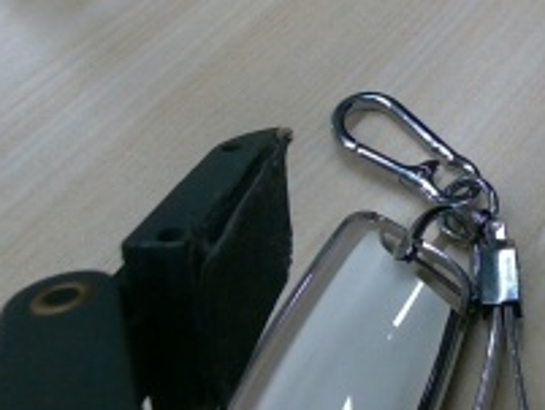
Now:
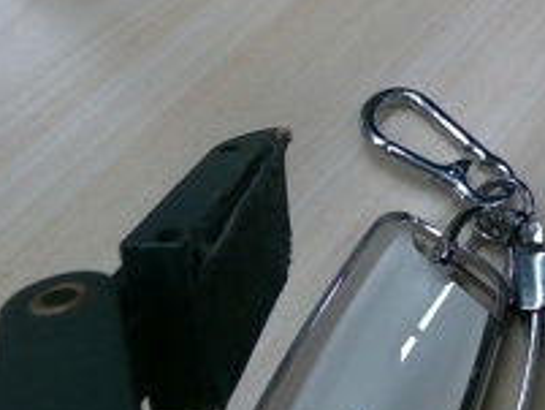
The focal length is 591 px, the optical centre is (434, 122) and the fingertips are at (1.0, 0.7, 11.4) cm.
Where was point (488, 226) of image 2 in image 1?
[455, 225]
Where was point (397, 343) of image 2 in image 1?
[363, 338]
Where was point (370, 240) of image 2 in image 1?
[337, 239]
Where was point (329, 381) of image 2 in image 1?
[297, 376]
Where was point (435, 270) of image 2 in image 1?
[401, 267]
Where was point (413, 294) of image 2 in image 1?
[379, 291]
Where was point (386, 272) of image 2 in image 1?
[354, 270]
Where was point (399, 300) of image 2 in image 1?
[366, 296]
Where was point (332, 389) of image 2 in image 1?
[299, 384]
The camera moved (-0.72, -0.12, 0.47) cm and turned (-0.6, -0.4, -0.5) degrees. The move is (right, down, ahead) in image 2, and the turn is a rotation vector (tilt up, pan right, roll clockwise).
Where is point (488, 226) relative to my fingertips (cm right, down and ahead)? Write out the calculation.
Same point in image 1: (455, 225)
Lens distortion: small
Corrected for the turn = (455, 225) rotated by (0.6, 0.4, 0.5) degrees = (458, 219)
Shift in x = 458 - 488 = -30 px
Pixels from centre = 458 - 434 = 24 px
Depth = (focal length · move right - pixels from centre · move ahead) / shift = (591 · (-0.72) - 24 · 0.47) / (-30) = (-425.52 - 11.28) / (-30) = -436.8 / (-30) = 14.6 cm
Right of the camera = (x - centre x) · depth / focal length = (488 - 434) · 14.6 / 591 = 1.3 cm
Down from the camera = (y - centre y) · depth / focal length = (226 - 122) · 14.6 / 591 = 2.6 cm
From the fingertips = (right, down, depth) - fingertips = (1.3, 2.6, 14.6) - (1.0, 0.7, 11.4) = (0.3, 1.9, 3.2) cm
Between the fingers? no
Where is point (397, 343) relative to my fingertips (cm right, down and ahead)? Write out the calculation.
Same point in image 1: (363, 338)
Lens distortion: small
Corrected for the turn = (363, 338) rotated by (0.6, 0.4, 0.5) degrees = (366, 330)
Shift in x = 366 - 397 = -31 px
Pixels from centre = 366 - 434 = -68 px
Depth = (focal length · move right - pixels from centre · move ahead) / shift = (591 · (-0.72) - (-68) · 0.47) / (-31) = (-425.52 - (-31.96)) / (-31) = -393.56 / (-31) = 12.7 cm
Right of the camera = (x - centre x) · depth / focal length = (397 - 434) · 12.7 / 591 = -0.8 cm
Down from the camera = (y - centre y) · depth / focal length = (343 - 122) · 12.7 / 591 = 4.7 cm
From the fingertips = (right, down, depth) - fingertips = (-0.8, 4.7, 12.7) - (1.0, 0.7, 11.4) = (-1.8, 4.0, 1.3) cm
Between the fingers? no
